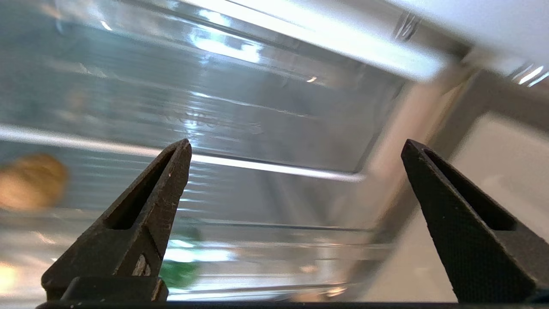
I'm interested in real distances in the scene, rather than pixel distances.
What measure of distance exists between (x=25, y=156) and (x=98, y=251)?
0.937 feet

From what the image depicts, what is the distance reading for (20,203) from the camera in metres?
0.287

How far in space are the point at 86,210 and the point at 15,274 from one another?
9.6 cm

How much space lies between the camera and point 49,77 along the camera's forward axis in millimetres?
240

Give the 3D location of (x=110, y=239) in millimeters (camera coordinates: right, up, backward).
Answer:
(-42, -21, -70)

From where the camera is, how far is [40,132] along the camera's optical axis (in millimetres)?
262

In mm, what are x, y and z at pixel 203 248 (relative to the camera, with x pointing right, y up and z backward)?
(-100, -127, -380)

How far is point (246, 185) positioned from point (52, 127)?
21.3 centimetres

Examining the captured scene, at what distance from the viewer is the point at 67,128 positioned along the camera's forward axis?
26.8 centimetres

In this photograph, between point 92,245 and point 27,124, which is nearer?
point 92,245

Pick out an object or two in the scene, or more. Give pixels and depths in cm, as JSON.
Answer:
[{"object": "potato", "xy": [31, 183], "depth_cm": 28.2}]

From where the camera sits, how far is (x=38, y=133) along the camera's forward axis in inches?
10.30

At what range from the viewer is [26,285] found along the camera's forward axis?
304 millimetres

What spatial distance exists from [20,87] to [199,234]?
24.3 centimetres

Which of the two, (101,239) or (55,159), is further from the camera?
(55,159)

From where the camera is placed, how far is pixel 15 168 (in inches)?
10.65

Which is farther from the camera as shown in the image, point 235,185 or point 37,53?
point 235,185

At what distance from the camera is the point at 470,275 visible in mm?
82
